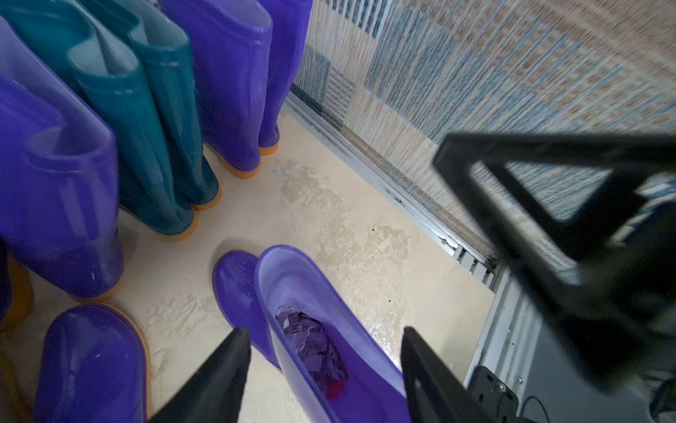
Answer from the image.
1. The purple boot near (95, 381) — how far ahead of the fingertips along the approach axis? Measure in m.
0.082m
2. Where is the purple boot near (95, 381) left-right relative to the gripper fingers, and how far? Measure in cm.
left: 24.5cm
